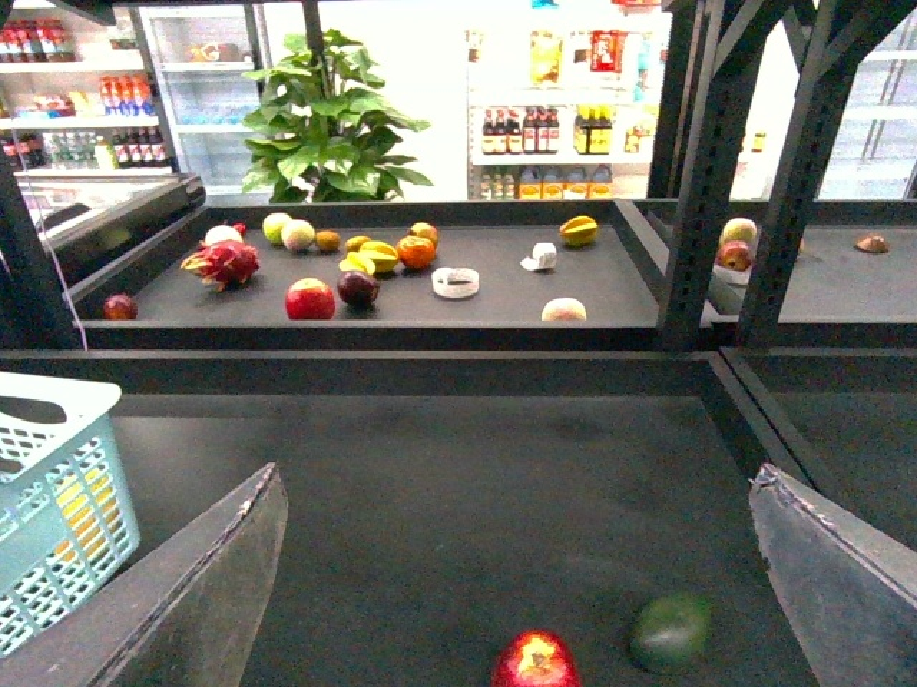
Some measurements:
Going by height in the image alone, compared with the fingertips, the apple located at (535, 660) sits lower.
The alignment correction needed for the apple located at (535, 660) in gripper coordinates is 2.0 inches right and 14.5 inches down.
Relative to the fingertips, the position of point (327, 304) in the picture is higher.
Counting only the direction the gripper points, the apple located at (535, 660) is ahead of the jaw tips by 7.5 inches.
